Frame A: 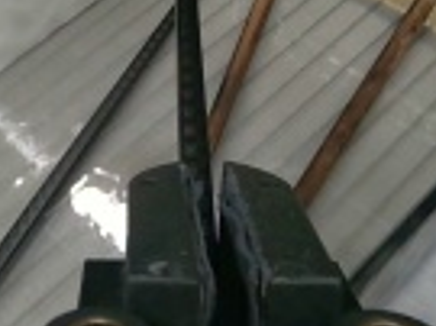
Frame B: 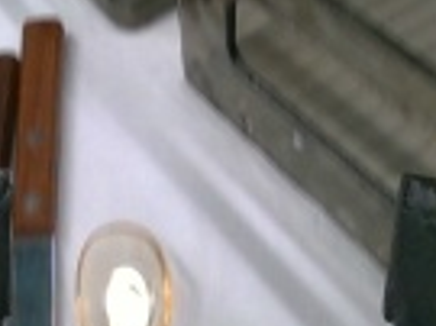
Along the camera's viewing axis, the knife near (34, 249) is 20.8 cm out.
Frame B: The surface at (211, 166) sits 23.4 cm from the camera.
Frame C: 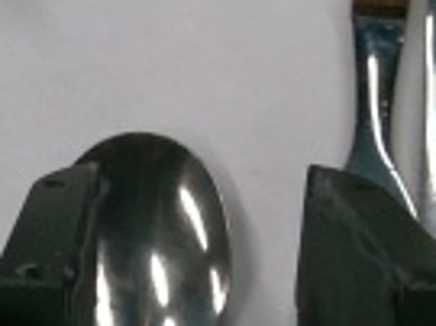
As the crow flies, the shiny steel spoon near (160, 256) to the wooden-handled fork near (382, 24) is 8.1 cm.
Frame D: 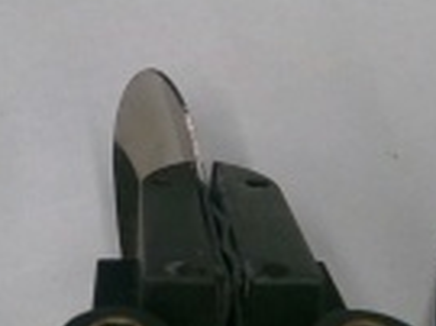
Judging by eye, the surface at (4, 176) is 13.2 cm from the camera.
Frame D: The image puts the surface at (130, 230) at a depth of 10.2 cm.
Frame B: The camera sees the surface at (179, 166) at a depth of 23.4 cm.
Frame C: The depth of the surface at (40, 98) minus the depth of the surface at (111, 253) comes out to 4.8 cm.
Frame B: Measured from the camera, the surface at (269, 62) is 26.1 cm away.
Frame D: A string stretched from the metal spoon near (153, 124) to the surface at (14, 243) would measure 3.7 cm.
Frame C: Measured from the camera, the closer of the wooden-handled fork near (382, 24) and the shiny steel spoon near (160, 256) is the shiny steel spoon.
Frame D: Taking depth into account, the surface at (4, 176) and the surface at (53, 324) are 3.1 cm apart.
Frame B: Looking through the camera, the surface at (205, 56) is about 23.4 cm away.
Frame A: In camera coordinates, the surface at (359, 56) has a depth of 25.1 cm.
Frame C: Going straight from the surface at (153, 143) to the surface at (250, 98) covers 4.0 cm.
